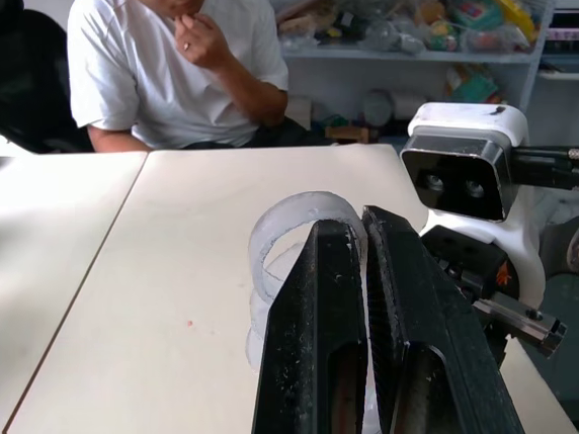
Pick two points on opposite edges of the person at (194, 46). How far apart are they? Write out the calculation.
Real size ~ 42.5 cm
Endpoints: (67, 51), (280, 43)
Size in the image = sqrt((280 - 67)**2 + (51 - 43)**2) = 213 px
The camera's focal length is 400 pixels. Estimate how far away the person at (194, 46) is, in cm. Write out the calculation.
Depth = focal length * real size / size in the image = 400 * 42.5 / 213 = 79.8 cm
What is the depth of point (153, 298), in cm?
35.5
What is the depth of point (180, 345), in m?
0.311
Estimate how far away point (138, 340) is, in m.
0.315
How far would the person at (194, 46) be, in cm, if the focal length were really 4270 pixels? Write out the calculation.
Depth = focal length * real size / size in the image = 4270 * 42.5 / 213 = 852.0 cm
